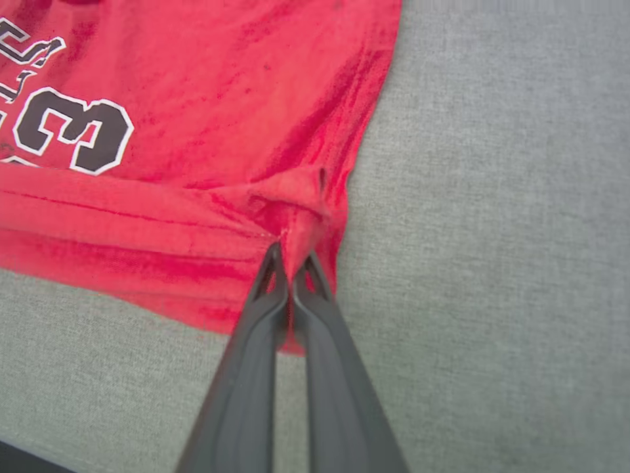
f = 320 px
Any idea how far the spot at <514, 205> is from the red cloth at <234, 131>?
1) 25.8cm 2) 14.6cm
2
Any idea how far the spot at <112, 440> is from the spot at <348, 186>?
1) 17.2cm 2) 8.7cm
1
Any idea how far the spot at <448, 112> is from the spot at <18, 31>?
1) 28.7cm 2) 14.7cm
1
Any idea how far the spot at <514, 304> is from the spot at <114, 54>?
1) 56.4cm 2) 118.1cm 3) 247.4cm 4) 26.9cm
4
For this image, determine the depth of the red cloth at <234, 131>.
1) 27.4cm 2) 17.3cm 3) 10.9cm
2
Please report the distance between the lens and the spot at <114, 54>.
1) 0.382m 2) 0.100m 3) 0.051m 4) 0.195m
4
